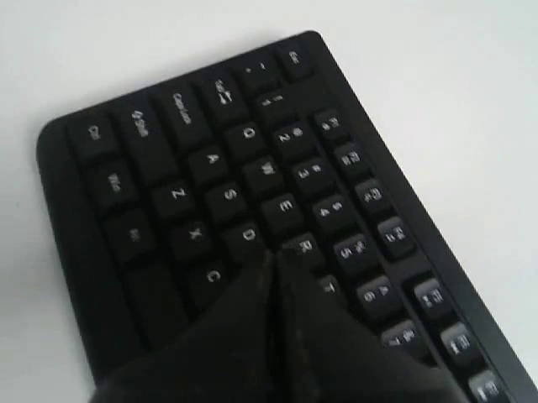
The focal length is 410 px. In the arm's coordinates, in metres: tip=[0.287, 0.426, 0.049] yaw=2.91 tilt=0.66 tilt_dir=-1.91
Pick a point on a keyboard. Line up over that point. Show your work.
Keyboard: at (253, 151)
Going straight down, the gripper lands at: (262, 304)
Error right in the image: about -0.004 m
Error up in the image: about 0.062 m
Image right, in the arm's axes = (cos(yaw), sin(yaw)) = (cos(2.91), sin(2.91)) = (-0.973, 0.230)
Image up, in the arm's axes = (-sin(yaw), cos(yaw)) = (-0.230, -0.973)
Move = error right * image right + error up * image up = -0.004 * (-0.973, 0.230) + 0.062 * (-0.230, -0.973) = (-0.010, -0.061) m
New position = tip + move = (0.287, 0.426) + (-0.010, -0.061) = (0.277, 0.365) m
Length of the move = sqrt((-0.010)^2 + (-0.061)^2) = 0.062 m
Already lined up (within 0.02 m)? 0.062 >= 0.02, so no
